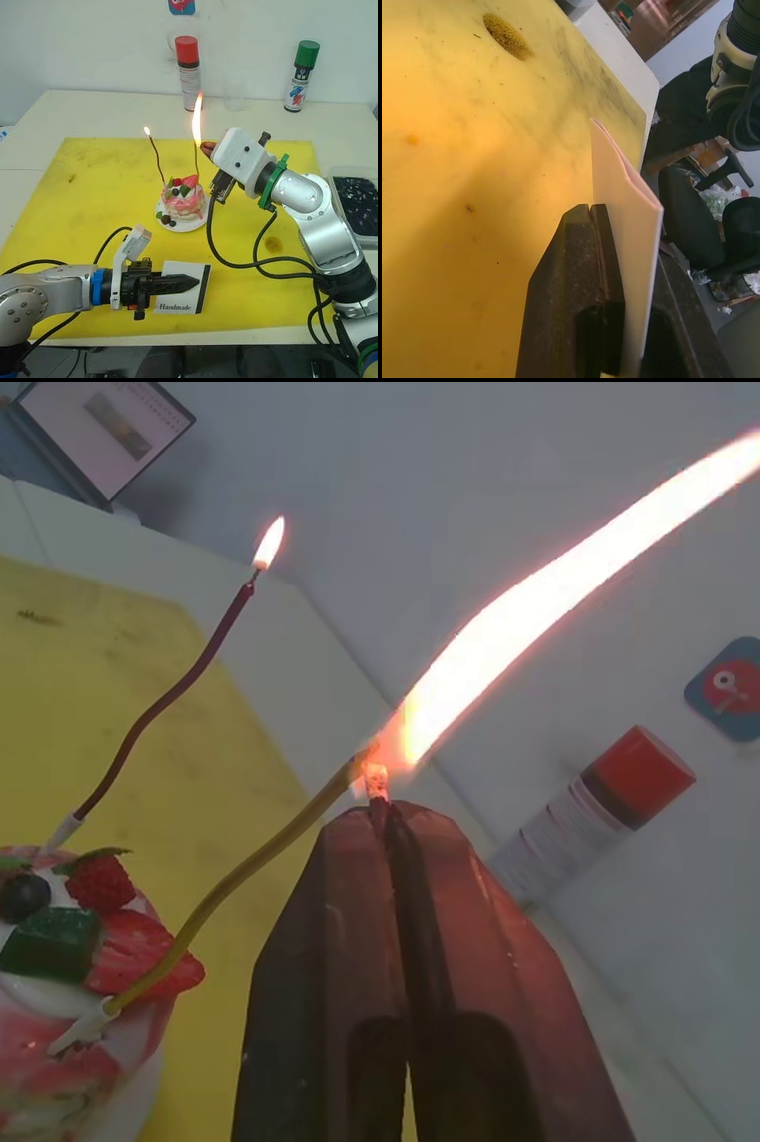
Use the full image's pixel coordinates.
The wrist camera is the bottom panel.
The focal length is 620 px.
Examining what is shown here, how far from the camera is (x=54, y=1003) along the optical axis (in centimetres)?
15.7

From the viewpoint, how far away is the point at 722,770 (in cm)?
54.8

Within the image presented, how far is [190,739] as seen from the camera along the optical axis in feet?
1.36

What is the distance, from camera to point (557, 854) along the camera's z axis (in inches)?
20.08

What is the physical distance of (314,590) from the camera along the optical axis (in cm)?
85.1

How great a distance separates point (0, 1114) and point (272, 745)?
34.4 centimetres

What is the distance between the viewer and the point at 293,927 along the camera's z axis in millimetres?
68

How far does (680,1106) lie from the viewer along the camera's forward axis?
0.52 meters

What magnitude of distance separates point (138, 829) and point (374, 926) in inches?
11.33

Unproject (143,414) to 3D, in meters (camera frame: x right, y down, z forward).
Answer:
(-0.403, -0.593, 1.012)

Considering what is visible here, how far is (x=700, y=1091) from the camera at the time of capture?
1.759 feet

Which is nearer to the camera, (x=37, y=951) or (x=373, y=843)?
(x=373, y=843)

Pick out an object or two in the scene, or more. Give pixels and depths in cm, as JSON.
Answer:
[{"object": "burning match", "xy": [376, 783], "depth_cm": 10.8}]

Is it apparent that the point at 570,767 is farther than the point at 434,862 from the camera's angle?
Yes

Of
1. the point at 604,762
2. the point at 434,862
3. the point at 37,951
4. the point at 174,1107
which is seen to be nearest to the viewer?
the point at 434,862

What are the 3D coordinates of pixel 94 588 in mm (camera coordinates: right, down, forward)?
(-231, -140, 481)

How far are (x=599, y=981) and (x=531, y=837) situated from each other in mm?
165

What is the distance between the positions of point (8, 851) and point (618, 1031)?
51.5 centimetres
